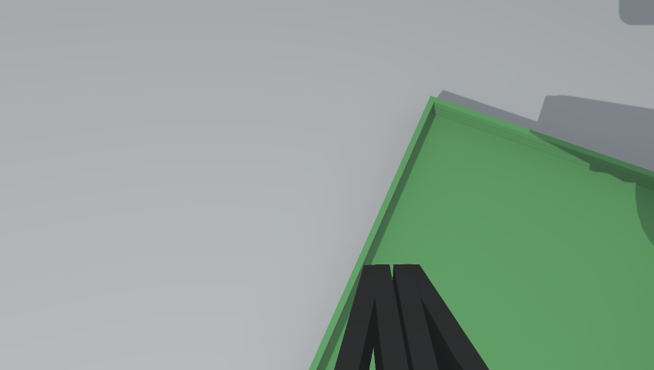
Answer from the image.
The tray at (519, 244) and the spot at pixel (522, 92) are 0.086 m apart.
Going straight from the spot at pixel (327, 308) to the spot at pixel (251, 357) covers 0.040 m.
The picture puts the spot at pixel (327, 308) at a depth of 0.223 m.
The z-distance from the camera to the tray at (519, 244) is 0.225 m.
